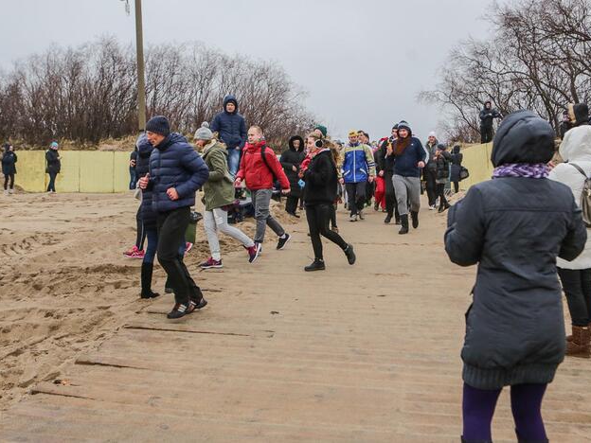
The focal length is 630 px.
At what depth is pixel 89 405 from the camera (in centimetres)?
377

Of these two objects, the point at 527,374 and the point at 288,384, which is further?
the point at 288,384

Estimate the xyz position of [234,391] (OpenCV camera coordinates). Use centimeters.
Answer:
(-39, 109, 404)

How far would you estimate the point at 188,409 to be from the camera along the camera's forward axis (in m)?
3.75

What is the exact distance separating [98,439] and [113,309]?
3.17m

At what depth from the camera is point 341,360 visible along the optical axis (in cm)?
468

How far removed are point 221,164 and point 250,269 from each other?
1444 millimetres

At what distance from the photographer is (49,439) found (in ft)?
10.9

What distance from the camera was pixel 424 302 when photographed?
6.62 metres

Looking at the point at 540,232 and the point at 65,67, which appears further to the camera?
the point at 65,67

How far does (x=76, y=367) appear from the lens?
4.41m

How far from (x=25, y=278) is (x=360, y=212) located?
8931mm

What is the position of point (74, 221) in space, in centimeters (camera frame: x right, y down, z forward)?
(-457, 1, 1303)

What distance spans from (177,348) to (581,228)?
317 centimetres

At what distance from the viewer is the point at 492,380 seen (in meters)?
2.61

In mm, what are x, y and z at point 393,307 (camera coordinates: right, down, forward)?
(994, 869, 6378)

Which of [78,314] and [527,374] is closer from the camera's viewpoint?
[527,374]

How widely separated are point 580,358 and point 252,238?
7.39 meters

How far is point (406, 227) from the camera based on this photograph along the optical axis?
1233cm

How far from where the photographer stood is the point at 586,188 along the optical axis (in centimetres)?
460

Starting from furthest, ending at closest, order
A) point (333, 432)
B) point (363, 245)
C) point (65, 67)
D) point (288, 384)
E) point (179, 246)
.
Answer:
point (65, 67) → point (363, 245) → point (179, 246) → point (288, 384) → point (333, 432)

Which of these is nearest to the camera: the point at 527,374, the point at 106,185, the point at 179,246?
the point at 527,374

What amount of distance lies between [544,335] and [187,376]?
8.31 ft
